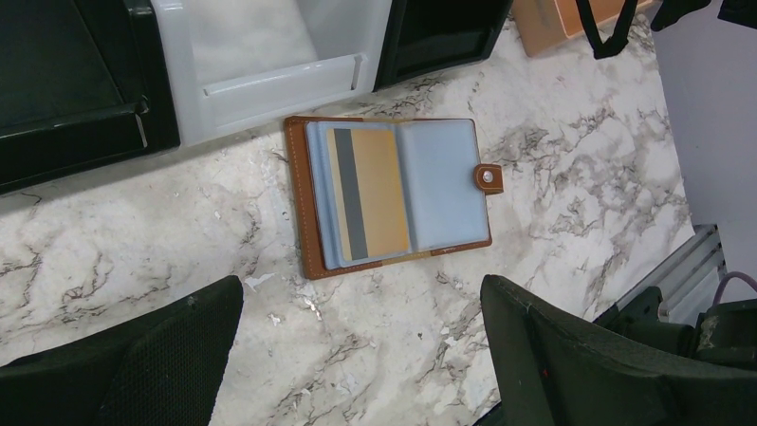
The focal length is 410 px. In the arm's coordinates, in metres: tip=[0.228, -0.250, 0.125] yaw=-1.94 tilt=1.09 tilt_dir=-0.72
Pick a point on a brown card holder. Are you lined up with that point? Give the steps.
Brown card holder: at (393, 194)
Spot straight below the gripper: (261, 281)
Error right in the picture ≈ 0.086 m
Error up in the picture ≈ 0.059 m
Picture right, in the arm's axes = (cos(yaw), sin(yaw)) = (cos(-1.94), sin(-1.94)) = (-0.361, -0.933)
Picture up, in the arm's axes = (-sin(yaw), cos(yaw)) = (0.933, -0.361)
Move = error right × picture right + error up × picture up = 0.086 × (-0.361, -0.933) + 0.059 × (0.933, -0.361) = (0.024, -0.102) m
Target = tip + move = (0.228, -0.250) + (0.024, -0.102) = (0.252, -0.352) m
Distance to move = √(0.024² + (-0.102)²) = 0.105 m
Lined up (within 0.02 m)? 0.105 ≥ 0.02, so no
